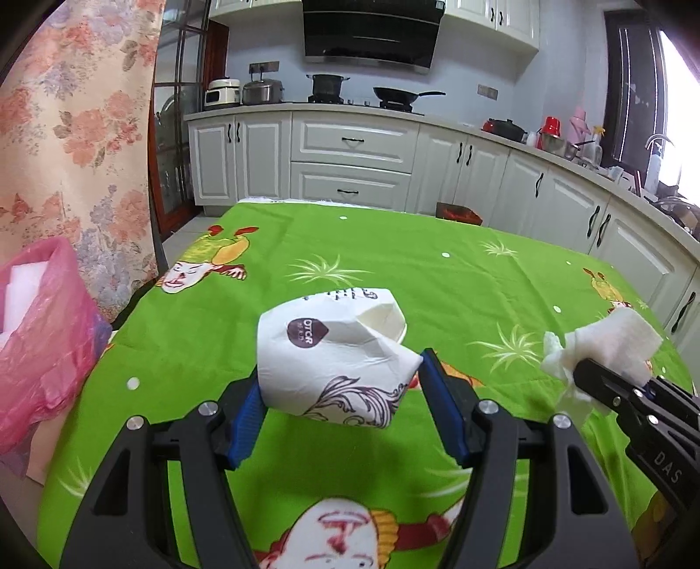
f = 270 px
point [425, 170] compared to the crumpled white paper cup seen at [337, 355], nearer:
the crumpled white paper cup seen at [337, 355]
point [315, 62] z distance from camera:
1.48 meters
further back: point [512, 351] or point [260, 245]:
point [260, 245]
